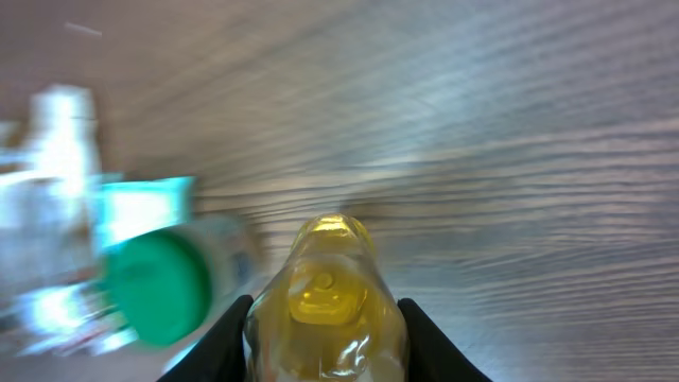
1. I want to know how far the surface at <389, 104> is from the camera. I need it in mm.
Roughly 226 millimeters from the viewpoint.
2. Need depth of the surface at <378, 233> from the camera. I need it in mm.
Its depth is about 237 millimeters.
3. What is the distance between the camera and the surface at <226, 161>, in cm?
Around 26.4 centimeters.
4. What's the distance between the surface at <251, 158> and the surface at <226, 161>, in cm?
About 2.2 centimeters.
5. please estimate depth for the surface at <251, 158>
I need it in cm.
Maybe 25.8 centimeters.
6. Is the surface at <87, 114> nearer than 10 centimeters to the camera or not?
no
